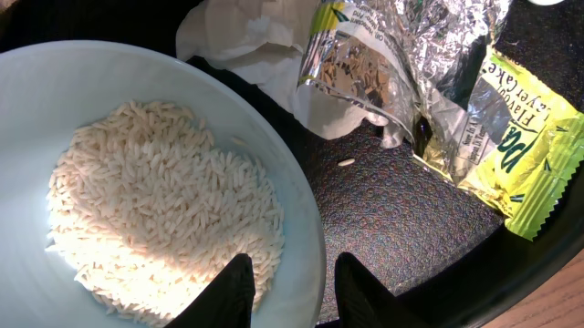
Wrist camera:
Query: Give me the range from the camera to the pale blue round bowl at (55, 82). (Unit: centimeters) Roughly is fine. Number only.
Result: 9
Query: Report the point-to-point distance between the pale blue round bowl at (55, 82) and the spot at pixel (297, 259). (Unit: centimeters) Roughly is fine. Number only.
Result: 10
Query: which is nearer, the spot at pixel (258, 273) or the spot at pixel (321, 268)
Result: spot at pixel (321, 268)
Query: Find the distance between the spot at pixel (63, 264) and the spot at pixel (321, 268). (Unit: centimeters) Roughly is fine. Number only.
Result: 11
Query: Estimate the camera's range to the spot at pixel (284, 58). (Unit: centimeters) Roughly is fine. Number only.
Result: 10
